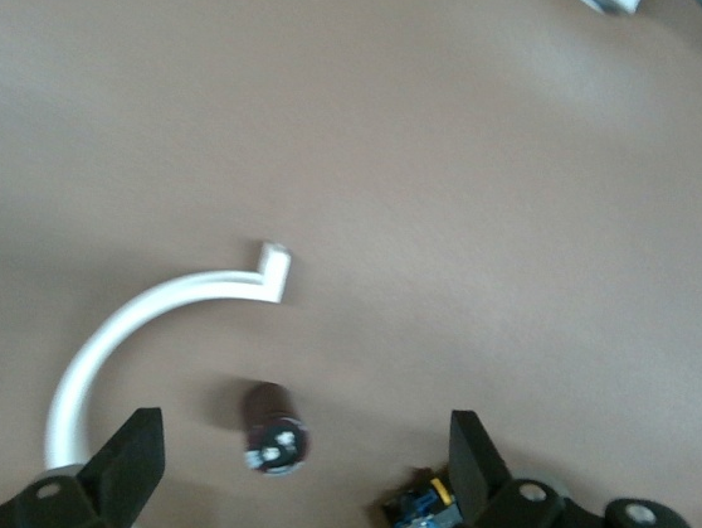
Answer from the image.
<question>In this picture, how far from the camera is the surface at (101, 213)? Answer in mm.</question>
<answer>I'd say 231 millimeters.</answer>
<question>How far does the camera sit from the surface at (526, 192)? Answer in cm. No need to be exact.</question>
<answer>The depth is 30 centimeters.</answer>
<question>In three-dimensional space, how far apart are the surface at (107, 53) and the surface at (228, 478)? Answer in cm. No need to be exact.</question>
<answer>Around 22 centimeters.</answer>
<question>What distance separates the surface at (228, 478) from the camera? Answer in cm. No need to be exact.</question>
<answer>About 26 centimeters from the camera.</answer>
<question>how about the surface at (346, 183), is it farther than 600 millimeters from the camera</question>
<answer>no</answer>
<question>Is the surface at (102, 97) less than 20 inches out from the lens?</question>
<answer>yes</answer>
